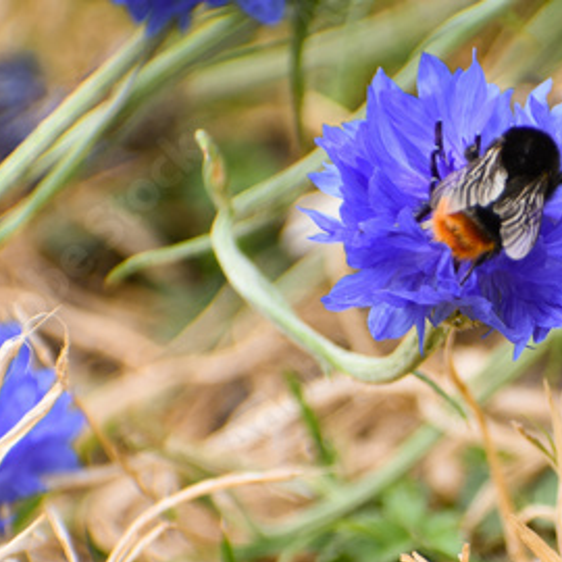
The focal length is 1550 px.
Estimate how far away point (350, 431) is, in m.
0.279
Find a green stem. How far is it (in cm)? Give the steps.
Pixel: (398, 463)
Edges: (248, 554), (546, 342)
Span in pixels = √((546 - 248)² + (554 - 342)²) = 366 px
True span ≈ 5.5 cm
Depth = focal length · true span / span in pixels = 1550 · 5.5 / 366 = 23.3 cm
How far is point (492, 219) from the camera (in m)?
0.168
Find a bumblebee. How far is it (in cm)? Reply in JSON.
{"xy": [496, 194], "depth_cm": 16.7}
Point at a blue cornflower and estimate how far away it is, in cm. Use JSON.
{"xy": [423, 261], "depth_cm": 17.1}
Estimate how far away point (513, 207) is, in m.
0.168
